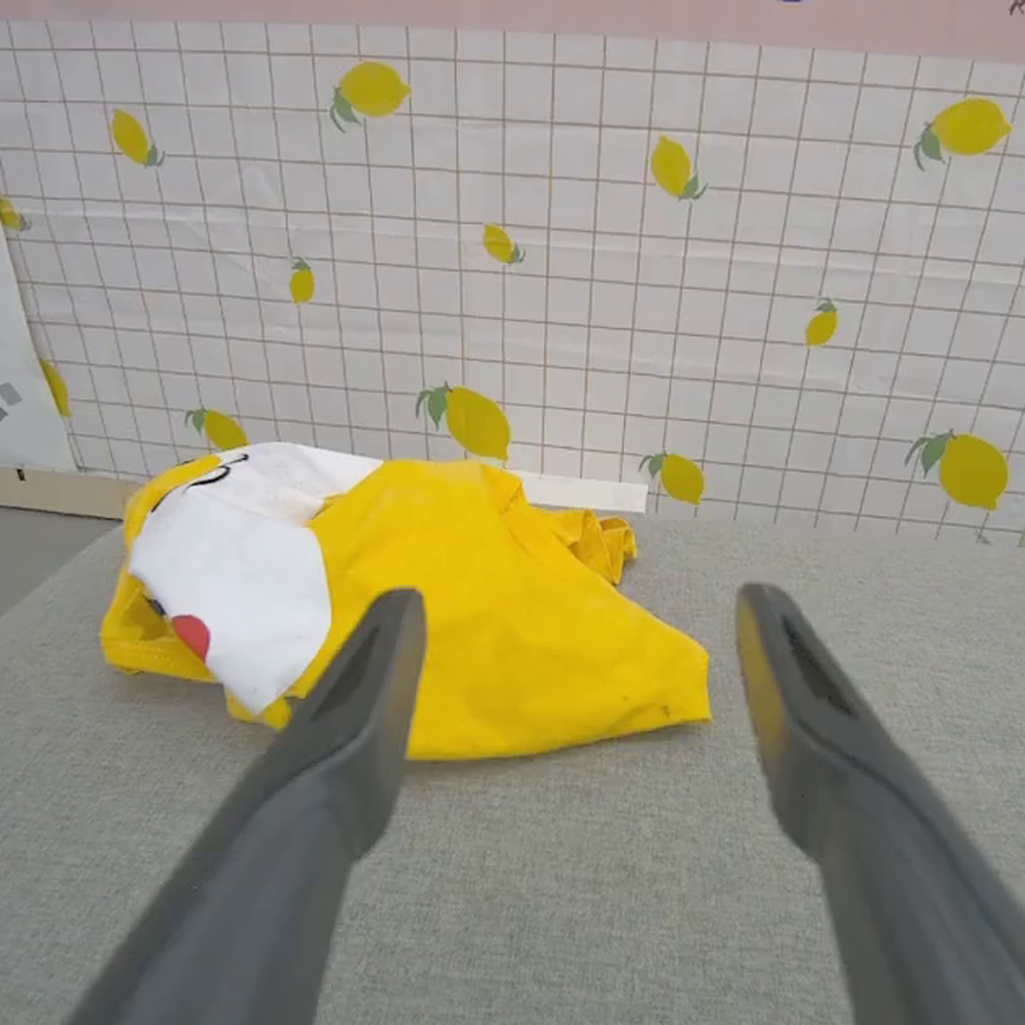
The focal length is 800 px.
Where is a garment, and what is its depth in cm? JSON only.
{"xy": [488, 618], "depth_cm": 29.9}
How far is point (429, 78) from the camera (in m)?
0.792
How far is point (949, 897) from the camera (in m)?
0.075
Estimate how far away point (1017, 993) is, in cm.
6.5
